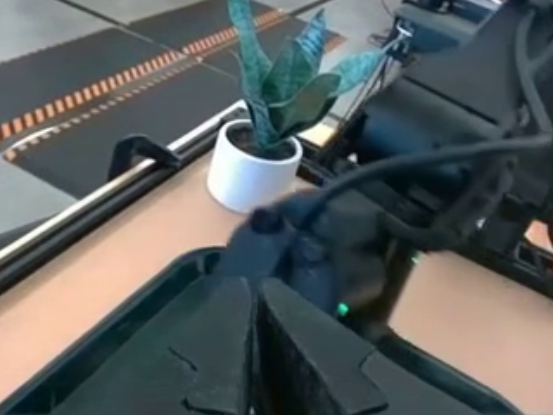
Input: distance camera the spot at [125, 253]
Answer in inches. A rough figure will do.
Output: 22
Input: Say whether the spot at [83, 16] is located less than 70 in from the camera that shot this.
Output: No
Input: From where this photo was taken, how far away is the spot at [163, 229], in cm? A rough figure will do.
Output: 59
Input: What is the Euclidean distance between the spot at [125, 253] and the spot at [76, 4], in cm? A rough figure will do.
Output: 348
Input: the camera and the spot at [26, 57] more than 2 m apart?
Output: Yes
